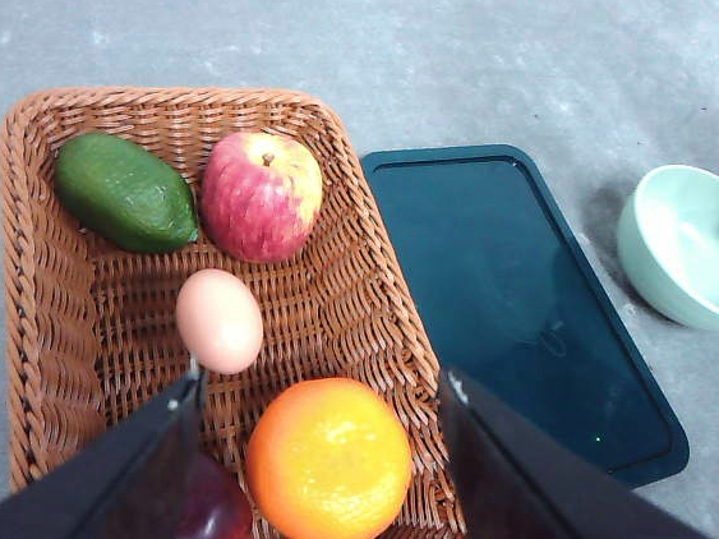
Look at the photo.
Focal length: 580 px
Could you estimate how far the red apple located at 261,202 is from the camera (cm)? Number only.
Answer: 31.1
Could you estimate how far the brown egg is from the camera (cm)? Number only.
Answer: 30.1
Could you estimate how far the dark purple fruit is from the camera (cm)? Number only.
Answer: 23.3
